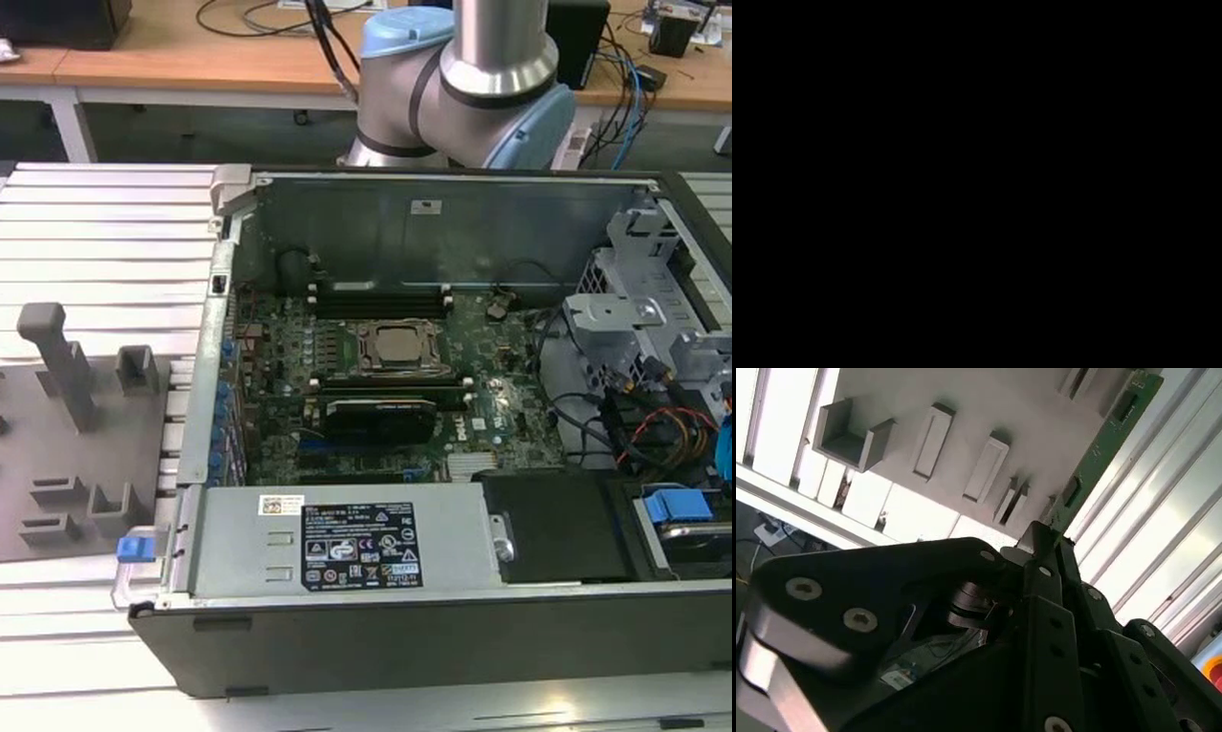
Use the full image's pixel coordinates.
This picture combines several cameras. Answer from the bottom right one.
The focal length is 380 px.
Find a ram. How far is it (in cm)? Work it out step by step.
Pixel: (1099, 450)
Endpoints: (1050, 527), (1151, 373)
Span in pixels = √((1151 - 1050)² + (527 - 373)²) = 184 px
Real span ≈ 7.0 cm
Depth = focal length · real span / span in pixels = 380 · 7.0 / 184 = 14.5 cm
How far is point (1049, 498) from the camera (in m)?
0.313
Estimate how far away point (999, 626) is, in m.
0.115
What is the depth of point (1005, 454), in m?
0.287
